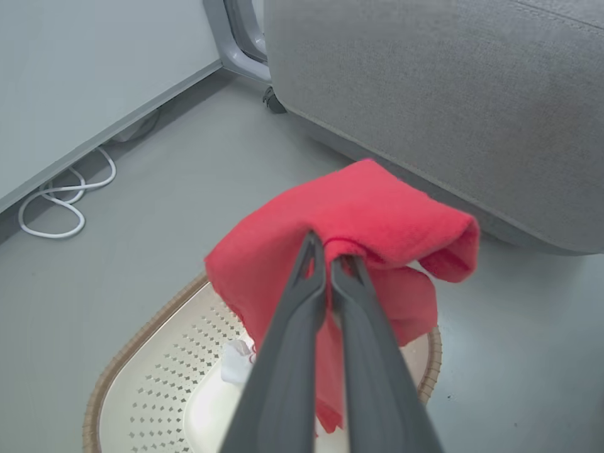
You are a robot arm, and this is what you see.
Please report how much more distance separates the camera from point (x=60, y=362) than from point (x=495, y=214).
Relative to the camera, point (x=60, y=362) is deeper than point (x=495, y=214) by 104mm.

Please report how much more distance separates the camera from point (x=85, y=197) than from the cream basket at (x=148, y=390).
Relative to the camera, point (x=85, y=197) is deeper than the cream basket at (x=148, y=390) by 300mm.

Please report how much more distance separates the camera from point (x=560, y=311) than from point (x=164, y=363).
Relative to the camera, point (x=560, y=311) is deeper than point (x=164, y=363) by 62mm.

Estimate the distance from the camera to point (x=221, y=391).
Point (x=221, y=391) has a depth from the camera of 409mm.

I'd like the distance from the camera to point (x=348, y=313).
The camera depth at point (x=348, y=313) is 73mm.

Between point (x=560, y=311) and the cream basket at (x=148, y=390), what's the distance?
The 3D distance between point (x=560, y=311) and the cream basket at (x=148, y=390) comes to 539mm.

